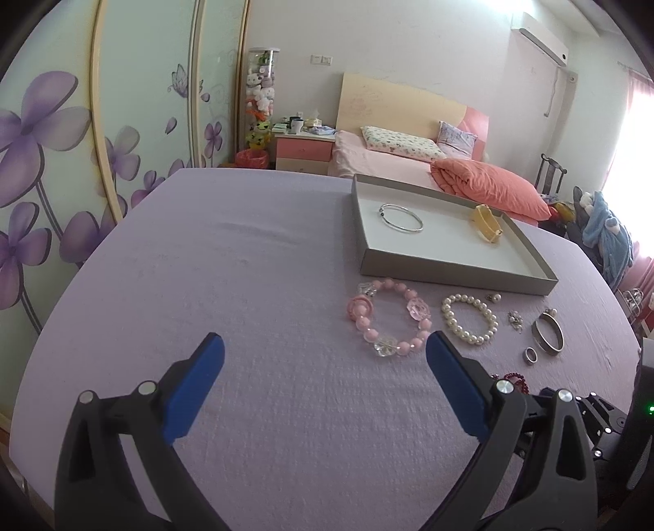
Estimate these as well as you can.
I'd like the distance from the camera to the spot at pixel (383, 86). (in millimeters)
About 1681 mm from the camera.
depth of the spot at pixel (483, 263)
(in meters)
The camera is 0.317 m from the spot at pixel (483, 263).
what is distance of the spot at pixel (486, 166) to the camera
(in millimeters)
The spot at pixel (486, 166) sits about 1185 mm away.
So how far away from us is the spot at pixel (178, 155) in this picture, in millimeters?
It's roughly 1108 mm from the lens.
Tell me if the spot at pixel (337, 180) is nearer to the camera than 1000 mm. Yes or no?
yes
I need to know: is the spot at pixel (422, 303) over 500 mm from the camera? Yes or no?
no
